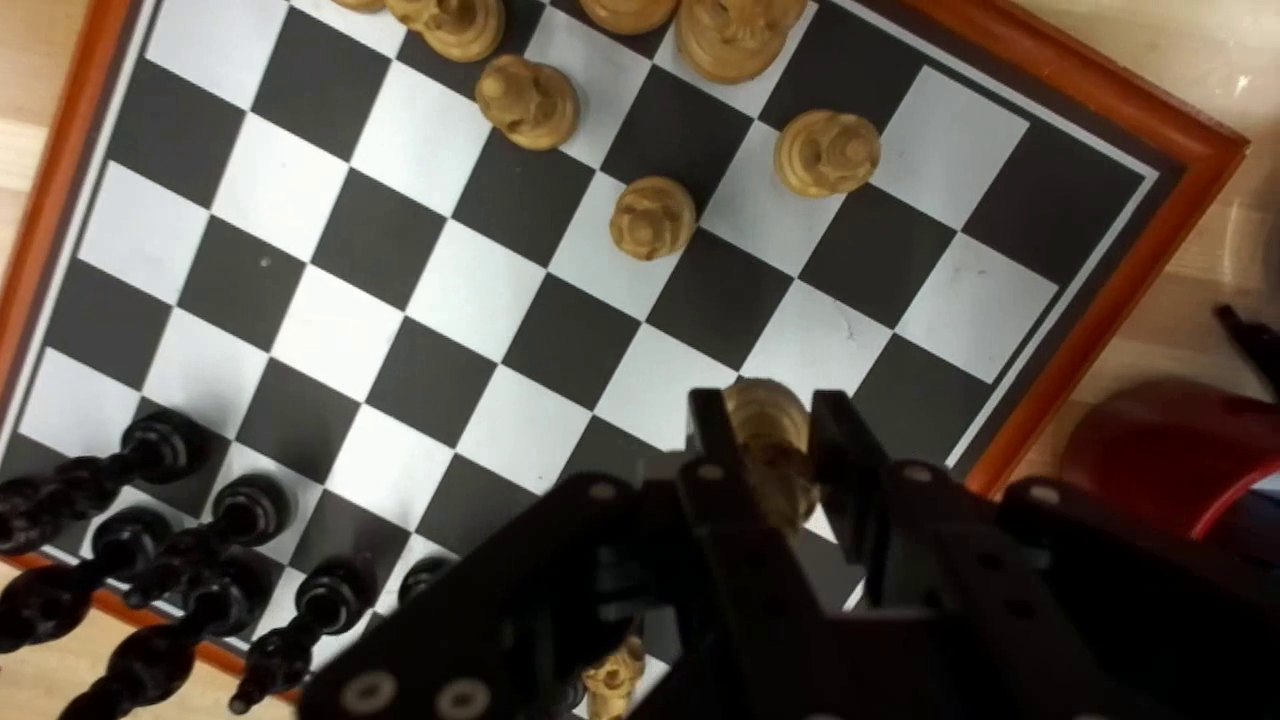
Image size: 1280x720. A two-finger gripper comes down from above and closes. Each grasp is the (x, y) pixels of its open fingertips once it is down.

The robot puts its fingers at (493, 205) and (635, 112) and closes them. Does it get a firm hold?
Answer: No

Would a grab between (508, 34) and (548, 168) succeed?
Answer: Yes

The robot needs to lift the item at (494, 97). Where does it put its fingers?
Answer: [[501, 165], [559, 37]]

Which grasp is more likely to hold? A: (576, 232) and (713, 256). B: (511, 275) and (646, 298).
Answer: A

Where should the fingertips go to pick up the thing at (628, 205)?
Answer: [[601, 170], [694, 268]]

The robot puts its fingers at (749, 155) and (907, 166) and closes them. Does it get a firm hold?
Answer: Yes

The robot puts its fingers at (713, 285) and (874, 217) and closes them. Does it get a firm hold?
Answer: No

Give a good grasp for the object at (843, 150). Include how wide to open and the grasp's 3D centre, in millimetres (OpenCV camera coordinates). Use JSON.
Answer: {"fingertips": [[818, 82], [839, 227]], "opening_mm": 43, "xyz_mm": [58, -62, 224]}

